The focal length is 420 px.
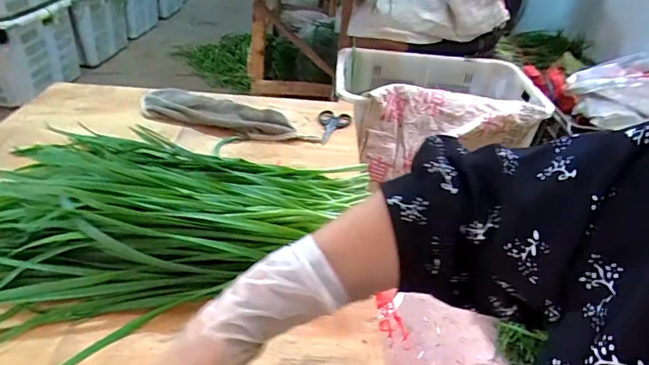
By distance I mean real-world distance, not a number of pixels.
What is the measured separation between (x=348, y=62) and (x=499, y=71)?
62.9 centimetres

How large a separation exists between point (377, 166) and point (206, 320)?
1.127m

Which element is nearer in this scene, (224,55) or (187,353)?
(187,353)

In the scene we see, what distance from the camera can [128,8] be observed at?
2499 mm

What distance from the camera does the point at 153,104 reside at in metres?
0.782

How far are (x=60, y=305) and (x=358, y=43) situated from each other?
153.6 cm

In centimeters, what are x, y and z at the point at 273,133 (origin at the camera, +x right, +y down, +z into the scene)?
(-8.8, -8.5, 73.8)

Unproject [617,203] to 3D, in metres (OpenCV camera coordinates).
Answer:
(0.148, 0.011, 0.215)

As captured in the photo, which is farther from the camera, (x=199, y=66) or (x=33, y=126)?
(x=199, y=66)

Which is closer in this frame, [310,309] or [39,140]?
[310,309]

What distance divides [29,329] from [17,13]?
5.599 feet

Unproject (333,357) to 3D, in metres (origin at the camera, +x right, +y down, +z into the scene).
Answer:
(0.008, 0.171, 0.413)

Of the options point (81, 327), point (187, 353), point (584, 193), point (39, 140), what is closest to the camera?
point (584, 193)

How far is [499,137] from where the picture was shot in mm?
1413

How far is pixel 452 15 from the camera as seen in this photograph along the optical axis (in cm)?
191.0

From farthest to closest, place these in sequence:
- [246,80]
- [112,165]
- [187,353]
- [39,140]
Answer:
[246,80] → [39,140] → [112,165] → [187,353]

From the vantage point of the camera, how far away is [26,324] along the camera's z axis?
1.358 ft

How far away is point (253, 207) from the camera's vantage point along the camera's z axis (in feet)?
1.519

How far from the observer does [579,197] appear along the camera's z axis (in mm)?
227

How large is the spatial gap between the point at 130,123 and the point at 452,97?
0.984 meters

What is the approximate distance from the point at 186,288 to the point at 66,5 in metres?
2.039

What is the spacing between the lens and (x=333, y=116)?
0.830 metres

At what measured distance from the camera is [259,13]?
169.9 cm
